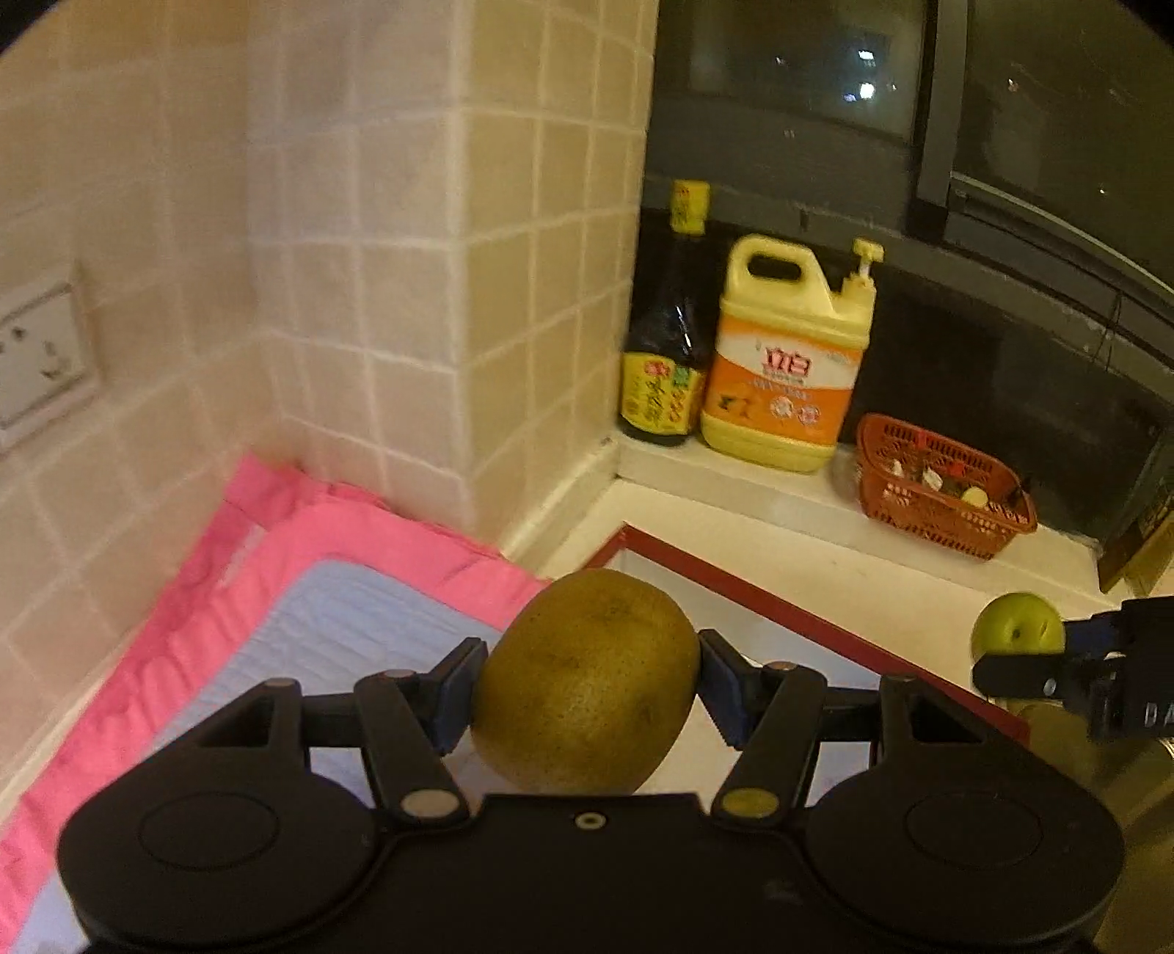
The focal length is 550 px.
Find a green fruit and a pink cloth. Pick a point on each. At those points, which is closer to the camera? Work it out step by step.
Green fruit: at (585, 690), depth ~ 11.1 cm
Pink cloth: at (279, 521), depth ~ 38.0 cm
Compare the depths: 11.1 < 38.0
Answer: green fruit
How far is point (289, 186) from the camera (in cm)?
26.9
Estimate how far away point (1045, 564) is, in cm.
45.4
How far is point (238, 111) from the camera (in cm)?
23.8
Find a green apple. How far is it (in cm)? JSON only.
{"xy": [1017, 621], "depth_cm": 16.9}
